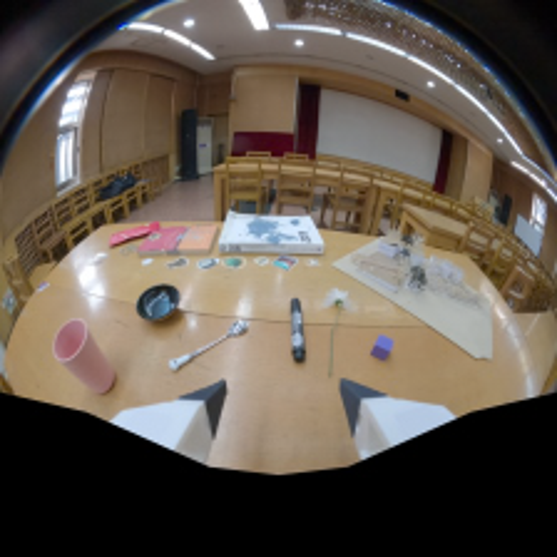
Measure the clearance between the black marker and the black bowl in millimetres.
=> 205
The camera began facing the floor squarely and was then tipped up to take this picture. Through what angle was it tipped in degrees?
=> 54
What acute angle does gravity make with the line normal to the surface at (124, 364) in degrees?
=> 0
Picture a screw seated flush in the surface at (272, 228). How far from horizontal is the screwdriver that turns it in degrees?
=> 89
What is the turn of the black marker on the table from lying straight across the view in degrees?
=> 89
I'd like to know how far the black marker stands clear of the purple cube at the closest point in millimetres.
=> 114
